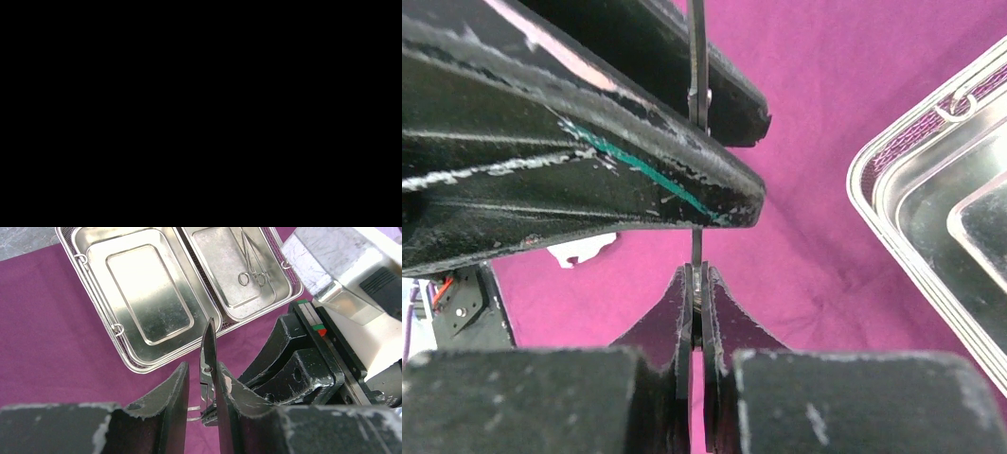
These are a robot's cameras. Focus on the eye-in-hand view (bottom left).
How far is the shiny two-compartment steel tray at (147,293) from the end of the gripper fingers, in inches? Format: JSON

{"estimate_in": 9.9}

